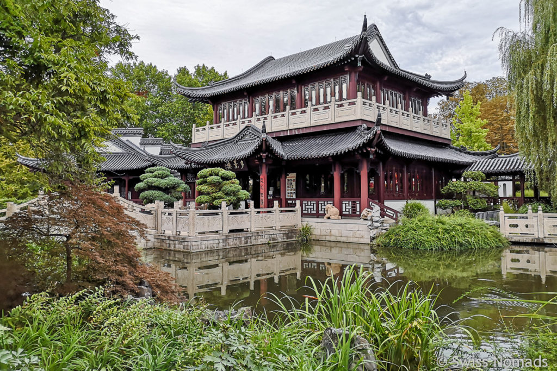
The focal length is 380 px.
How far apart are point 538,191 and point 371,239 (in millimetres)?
9905

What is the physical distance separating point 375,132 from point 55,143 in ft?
33.3

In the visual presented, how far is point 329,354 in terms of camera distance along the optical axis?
2803mm

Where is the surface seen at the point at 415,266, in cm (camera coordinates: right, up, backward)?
(320, -190, -882)

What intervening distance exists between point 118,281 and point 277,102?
14.5 m

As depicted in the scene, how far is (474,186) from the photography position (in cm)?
1527

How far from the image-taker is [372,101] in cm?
1491

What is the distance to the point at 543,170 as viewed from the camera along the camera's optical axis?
39.8 feet

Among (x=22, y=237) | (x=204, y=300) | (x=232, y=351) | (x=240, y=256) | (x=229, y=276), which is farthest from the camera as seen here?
(x=240, y=256)

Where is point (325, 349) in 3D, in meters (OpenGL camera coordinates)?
(0.36, -1.26, -2.91)

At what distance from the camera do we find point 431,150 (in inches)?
683

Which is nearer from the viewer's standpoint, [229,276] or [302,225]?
[229,276]

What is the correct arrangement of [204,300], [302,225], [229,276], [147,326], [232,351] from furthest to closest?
[302,225] > [229,276] > [204,300] > [147,326] > [232,351]

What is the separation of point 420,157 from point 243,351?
45.6 feet

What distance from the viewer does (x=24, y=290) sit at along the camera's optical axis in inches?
150

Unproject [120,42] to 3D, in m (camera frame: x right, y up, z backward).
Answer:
(-2.02, 1.84, -4.85)

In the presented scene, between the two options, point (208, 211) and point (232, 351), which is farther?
point (208, 211)

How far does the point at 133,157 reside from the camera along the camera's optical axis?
80.9ft

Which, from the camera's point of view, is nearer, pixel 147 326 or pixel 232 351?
pixel 232 351

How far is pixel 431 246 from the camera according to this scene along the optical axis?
447 inches

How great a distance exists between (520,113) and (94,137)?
12456mm

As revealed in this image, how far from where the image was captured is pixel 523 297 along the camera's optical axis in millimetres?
5953

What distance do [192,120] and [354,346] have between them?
34753mm
